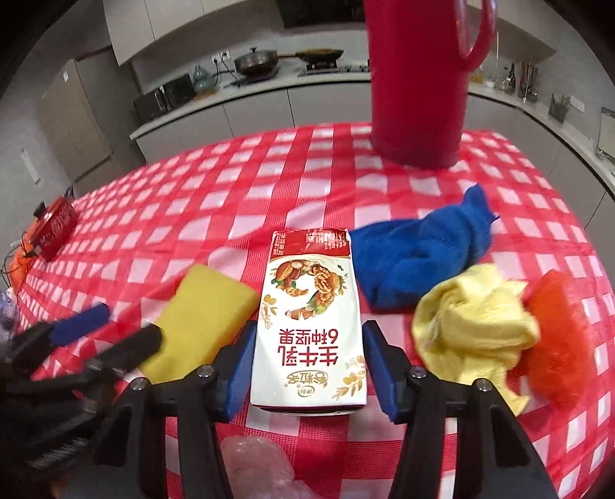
Question: Camera distance of the crumpled yellow cloth at pixel (476, 331) in cm?
Answer: 9.0 cm

Question: what is distance of the tall red jug at pixel (418, 81) to the camera
Answer in cm.
Answer: 17.2 cm

Question: What's the distance to the blue cloth at pixel (418, 257) from the camera position in cm?
Answer: 14.0 cm

Question: I want the depth gap: how far behind the spot at pixel (497, 210) is the spot at pixel (362, 79) in cm?
Answer: 83.6 cm

Question: Is it the case that the spot at pixel (159, 152) lies farther from the camera than the spot at pixel (200, 302)? Yes or no?
Answer: yes

Question: What distance separates the spot at pixel (367, 118) from the camera in cm?
Answer: 121.9 cm

